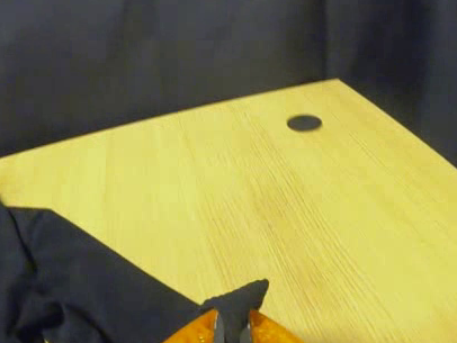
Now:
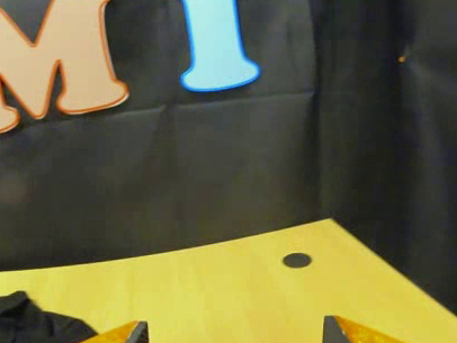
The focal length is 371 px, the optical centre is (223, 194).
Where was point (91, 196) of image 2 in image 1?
[60, 66]
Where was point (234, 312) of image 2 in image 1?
[232, 185]
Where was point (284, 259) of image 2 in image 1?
[288, 121]
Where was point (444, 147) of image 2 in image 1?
out of view
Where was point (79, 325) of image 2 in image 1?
[49, 218]
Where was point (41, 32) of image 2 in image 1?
out of view
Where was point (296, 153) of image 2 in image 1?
[298, 9]
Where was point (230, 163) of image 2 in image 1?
[220, 18]
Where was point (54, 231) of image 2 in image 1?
[21, 111]
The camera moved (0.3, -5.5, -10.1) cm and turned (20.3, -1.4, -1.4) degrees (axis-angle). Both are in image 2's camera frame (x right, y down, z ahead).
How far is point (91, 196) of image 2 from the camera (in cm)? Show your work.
Same point in image 1: (60, 66)
Lens distortion: too large to triangulate
Depth by eye: about 76.9 cm
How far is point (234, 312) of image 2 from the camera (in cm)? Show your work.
Same point in image 1: (232, 185)
Lens distortion: too large to triangulate
Depth by eye: about 54.0 cm
